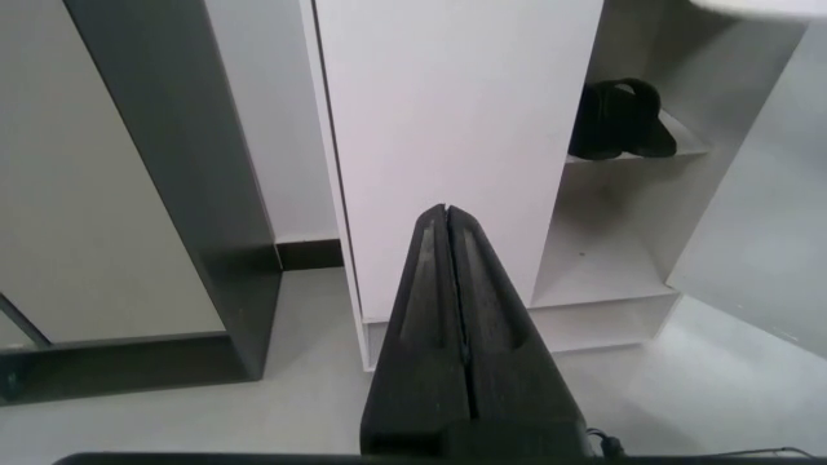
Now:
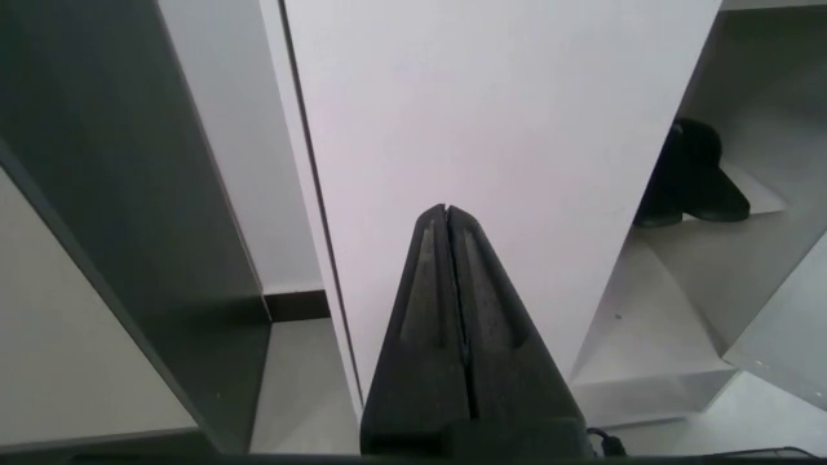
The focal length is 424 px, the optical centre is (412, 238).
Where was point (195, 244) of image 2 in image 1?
[224, 182]
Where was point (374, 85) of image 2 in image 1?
[368, 27]
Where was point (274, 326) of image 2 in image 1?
[285, 274]
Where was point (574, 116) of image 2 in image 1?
[514, 53]
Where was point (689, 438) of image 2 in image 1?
[646, 365]
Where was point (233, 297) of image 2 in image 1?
[251, 236]
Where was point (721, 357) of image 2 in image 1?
[664, 282]
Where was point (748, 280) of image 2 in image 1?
[683, 214]
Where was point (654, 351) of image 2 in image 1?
[609, 280]
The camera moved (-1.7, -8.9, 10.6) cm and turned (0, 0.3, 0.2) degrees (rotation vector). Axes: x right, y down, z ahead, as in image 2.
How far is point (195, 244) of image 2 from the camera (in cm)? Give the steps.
In image 1: (224, 182)
Lens distortion: small
Without the rotation = (224, 182) rotated by (0, -0.3, -0.2) degrees = (221, 183)
Parallax in y = 183 − 244 = -61 px
Pixels from centre = 183 − 238 = -55 px
Depth = (focal length × move down − pixels from centre × move ahead) / parallax = (424 × (-8.9) − (-55) × 10.6) / (-61) = (-3773.6 − (-583)) / (-61) = -3190.6 / (-61) = 52.3 cm
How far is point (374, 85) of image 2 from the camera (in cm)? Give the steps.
In image 1: (368, 27)
Lens distortion: small
Without the rotation = (368, 27) rotated by (0, -0.3, -0.2) degrees = (365, 27)
Parallax in y = 27 − 85 = -58 px
Pixels from centre = 27 − 238 = -211 px
Depth = (focal length × move down − pixels from centre × move ahead) / parallax = (424 × (-8.9) − (-211) × 10.6) / (-58) = (-3773.6 − (-2236.6)) / (-58) = -1537 / (-58) = 26.5 cm
